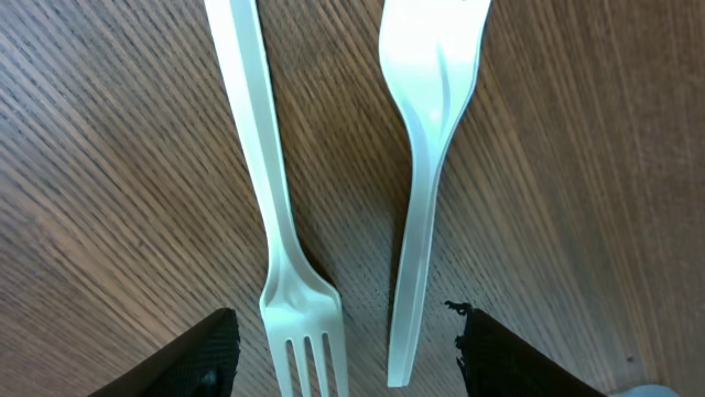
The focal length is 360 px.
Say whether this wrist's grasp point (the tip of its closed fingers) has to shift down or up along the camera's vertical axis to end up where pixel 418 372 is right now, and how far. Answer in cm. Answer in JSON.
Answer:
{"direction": "down", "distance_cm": 3.8}

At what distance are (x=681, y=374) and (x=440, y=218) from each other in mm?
170

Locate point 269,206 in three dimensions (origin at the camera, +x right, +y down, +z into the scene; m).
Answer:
(-0.024, 0.002, 0.103)

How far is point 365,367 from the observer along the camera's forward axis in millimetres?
142

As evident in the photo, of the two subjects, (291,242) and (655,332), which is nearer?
(291,242)

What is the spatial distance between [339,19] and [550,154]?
7.8cm

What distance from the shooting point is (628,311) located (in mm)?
154

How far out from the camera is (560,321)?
0.490 ft

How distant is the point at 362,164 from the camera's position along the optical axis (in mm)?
107

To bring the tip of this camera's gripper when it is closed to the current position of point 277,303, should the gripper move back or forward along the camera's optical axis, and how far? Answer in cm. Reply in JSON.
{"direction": "forward", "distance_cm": 2.2}

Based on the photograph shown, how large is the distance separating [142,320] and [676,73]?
18.8cm

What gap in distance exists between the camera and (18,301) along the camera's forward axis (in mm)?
107

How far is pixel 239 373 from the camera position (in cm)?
13.3

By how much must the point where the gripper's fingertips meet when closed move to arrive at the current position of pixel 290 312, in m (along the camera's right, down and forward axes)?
(-0.020, 0.004, 0.025)

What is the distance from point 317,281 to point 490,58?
0.278 feet

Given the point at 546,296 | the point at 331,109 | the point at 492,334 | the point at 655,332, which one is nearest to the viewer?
the point at 492,334

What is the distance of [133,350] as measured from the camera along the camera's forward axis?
12.1 centimetres

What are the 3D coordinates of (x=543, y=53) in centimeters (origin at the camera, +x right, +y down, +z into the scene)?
(5.4, -4.2, 10.2)

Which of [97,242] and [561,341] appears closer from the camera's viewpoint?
[97,242]

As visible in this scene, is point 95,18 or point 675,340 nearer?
point 95,18

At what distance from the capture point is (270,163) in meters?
0.10

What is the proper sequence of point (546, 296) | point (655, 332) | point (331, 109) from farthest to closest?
1. point (655, 332)
2. point (546, 296)
3. point (331, 109)

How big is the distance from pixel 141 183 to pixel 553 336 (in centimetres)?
16.7

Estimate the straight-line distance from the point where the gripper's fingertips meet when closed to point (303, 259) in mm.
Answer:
27

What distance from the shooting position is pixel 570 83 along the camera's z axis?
0.350ft

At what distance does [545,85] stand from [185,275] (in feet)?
0.41

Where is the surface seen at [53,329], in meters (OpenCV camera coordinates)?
(-0.096, 0.041, 0.113)
